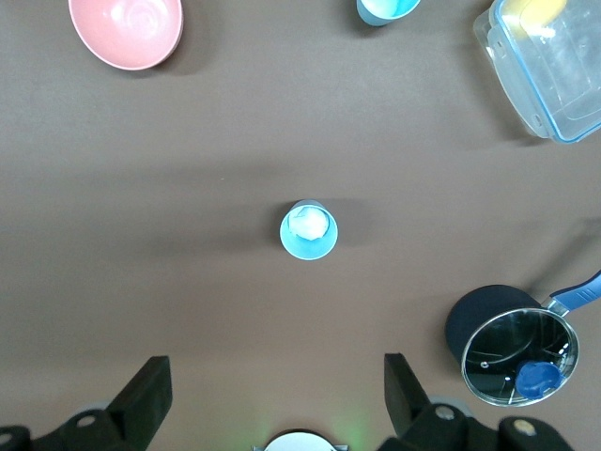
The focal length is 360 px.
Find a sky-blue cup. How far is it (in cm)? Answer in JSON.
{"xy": [305, 249], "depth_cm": 53.0}
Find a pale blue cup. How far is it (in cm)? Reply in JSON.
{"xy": [372, 16], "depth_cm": 44.1}
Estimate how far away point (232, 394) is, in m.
0.669
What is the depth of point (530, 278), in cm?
59.2
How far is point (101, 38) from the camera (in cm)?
46.8
